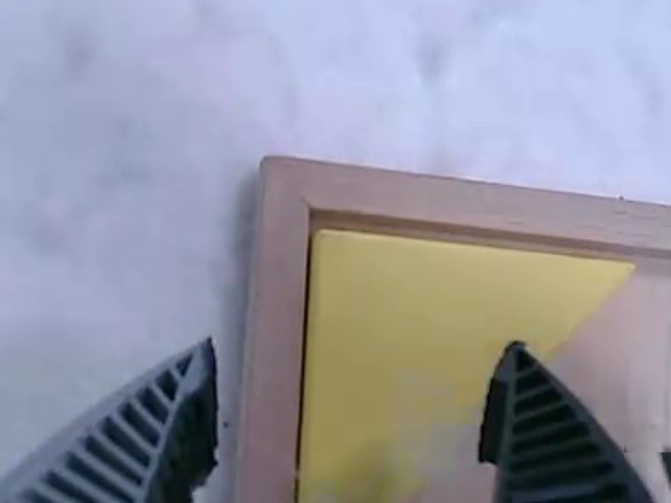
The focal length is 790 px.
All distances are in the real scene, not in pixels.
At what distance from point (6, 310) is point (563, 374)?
11.4 centimetres

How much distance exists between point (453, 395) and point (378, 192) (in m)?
0.044

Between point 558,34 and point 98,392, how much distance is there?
132 mm

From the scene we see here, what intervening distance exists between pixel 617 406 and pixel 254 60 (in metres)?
0.106

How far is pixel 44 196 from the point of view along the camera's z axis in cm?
15.0

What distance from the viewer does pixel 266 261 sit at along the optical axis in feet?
0.517

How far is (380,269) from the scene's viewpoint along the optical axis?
0.165 meters

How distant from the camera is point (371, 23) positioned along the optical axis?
178 millimetres

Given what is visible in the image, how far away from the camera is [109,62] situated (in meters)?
0.159

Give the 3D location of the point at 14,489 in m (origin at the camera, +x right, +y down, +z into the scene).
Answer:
(-0.038, 0.028, 0.091)

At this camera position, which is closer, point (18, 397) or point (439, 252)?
point (18, 397)

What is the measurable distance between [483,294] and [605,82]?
6.2 cm

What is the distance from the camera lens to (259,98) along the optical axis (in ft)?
0.547

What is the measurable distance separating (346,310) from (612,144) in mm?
76

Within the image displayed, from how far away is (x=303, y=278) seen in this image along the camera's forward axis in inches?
6.29

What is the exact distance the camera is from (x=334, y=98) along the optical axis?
0.172 m

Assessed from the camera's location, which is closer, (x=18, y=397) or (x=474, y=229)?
(x=18, y=397)

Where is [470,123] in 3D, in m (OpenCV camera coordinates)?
(0.030, -0.029, 0.179)

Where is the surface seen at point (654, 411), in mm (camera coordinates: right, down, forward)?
(67, 34, 176)

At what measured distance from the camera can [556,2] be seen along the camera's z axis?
193mm
